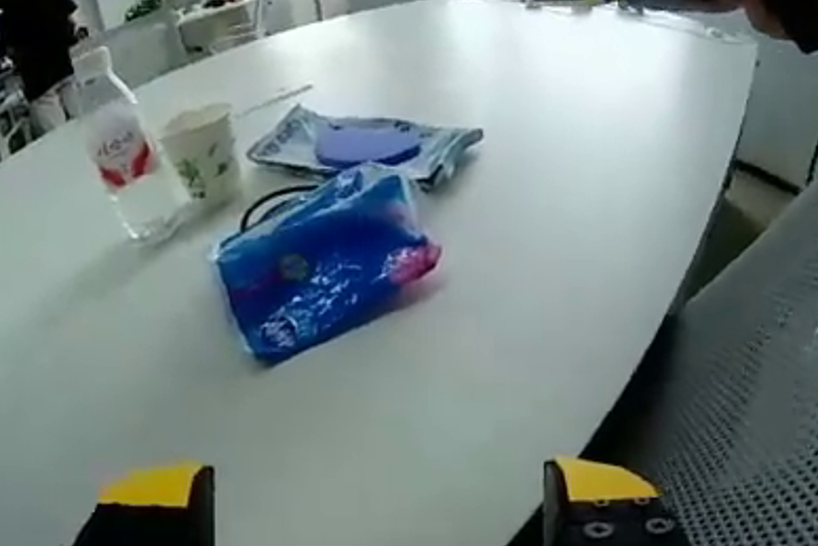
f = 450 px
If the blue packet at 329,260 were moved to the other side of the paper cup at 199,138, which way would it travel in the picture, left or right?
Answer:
left
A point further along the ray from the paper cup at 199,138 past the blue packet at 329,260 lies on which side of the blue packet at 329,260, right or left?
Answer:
right
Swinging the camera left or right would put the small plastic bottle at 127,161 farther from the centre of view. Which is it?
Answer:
right
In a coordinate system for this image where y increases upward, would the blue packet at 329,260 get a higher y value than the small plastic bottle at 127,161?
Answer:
no
